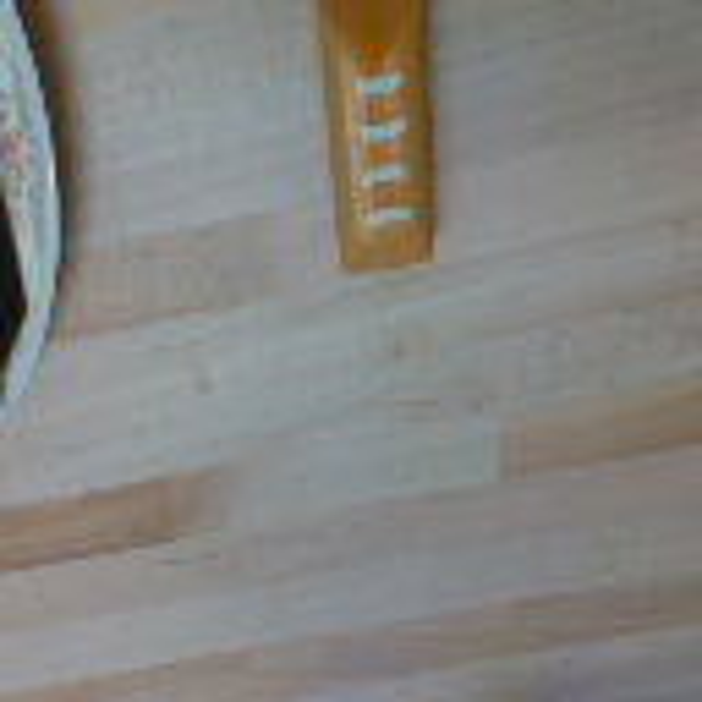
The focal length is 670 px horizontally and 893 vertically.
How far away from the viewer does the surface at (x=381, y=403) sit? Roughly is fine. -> around 384 mm
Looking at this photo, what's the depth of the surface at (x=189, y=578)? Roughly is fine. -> around 429 mm
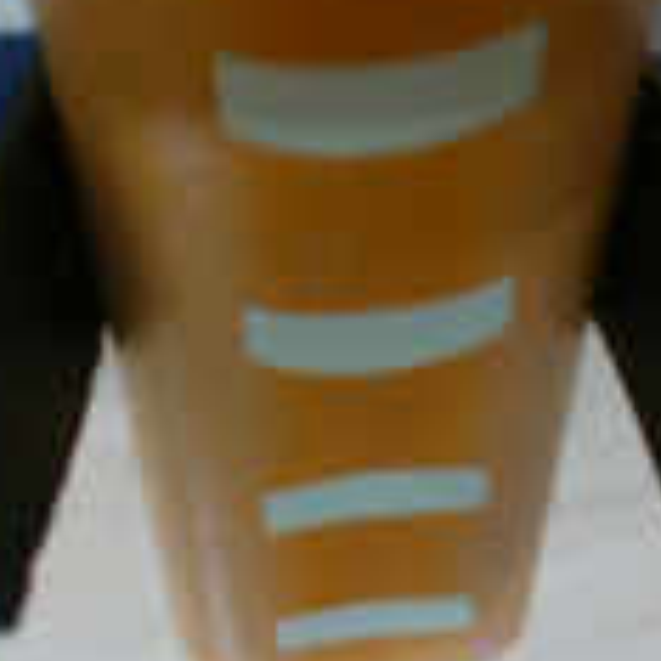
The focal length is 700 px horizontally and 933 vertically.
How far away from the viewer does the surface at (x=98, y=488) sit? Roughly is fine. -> around 107 mm
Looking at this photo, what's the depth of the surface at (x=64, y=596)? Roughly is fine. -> around 119 mm
